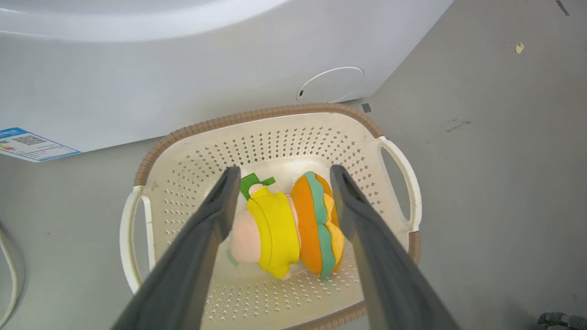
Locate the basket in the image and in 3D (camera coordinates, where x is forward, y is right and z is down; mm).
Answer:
(275, 111), at (283, -18, -61)

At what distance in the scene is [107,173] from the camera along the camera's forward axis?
390 millimetres

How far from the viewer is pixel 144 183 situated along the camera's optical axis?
0.808ft

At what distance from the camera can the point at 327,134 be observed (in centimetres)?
33.5

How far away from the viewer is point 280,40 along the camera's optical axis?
0.239m

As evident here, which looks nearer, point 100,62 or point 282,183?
point 100,62

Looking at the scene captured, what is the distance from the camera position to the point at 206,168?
1.169 feet

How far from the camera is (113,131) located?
34.2cm

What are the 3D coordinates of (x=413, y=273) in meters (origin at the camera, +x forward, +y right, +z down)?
(0.058, 0.033, 0.030)

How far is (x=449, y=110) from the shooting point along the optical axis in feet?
1.630

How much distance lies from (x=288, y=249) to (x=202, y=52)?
26.2cm

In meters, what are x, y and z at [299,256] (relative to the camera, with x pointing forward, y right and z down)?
(0.313, 0.013, 0.136)

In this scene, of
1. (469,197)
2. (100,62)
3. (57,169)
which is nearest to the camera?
(100,62)

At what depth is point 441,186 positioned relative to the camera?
441 millimetres

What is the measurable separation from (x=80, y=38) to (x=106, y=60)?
0.030 m

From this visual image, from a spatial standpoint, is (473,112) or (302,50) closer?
(302,50)

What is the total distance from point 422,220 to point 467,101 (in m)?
0.315

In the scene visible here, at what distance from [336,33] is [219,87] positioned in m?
0.160
